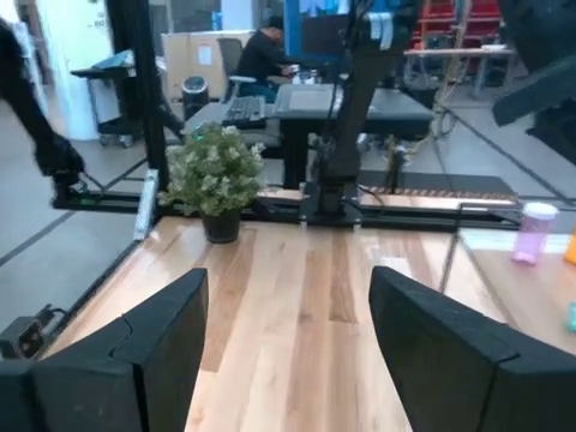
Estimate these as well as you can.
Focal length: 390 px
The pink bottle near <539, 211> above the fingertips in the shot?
yes
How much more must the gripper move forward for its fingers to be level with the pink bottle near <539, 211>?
26.4 cm
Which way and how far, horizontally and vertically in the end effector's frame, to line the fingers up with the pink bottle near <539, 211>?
right: 27.2 cm and down: 7.4 cm
